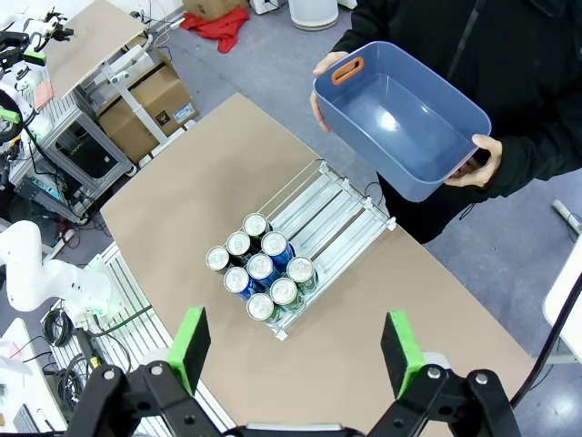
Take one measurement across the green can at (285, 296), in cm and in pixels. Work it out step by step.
Physical size ~ 4.6 cm
Opposite edges: (278, 304), (295, 287)
Apparent size = sqrt((295 - 278)**2 + (304 - 287)**2) = 24 px
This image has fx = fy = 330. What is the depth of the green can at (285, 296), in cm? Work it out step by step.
Depth = focal length * physical size / apparent size = 330 * 4.6 / 24 = 63.2 cm
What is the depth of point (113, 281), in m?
0.97
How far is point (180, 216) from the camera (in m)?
0.87
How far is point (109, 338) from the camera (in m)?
0.91
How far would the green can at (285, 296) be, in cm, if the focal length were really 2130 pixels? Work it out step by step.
Depth = focal length * physical size / apparent size = 2130 * 4.6 / 24 = 408.2 cm
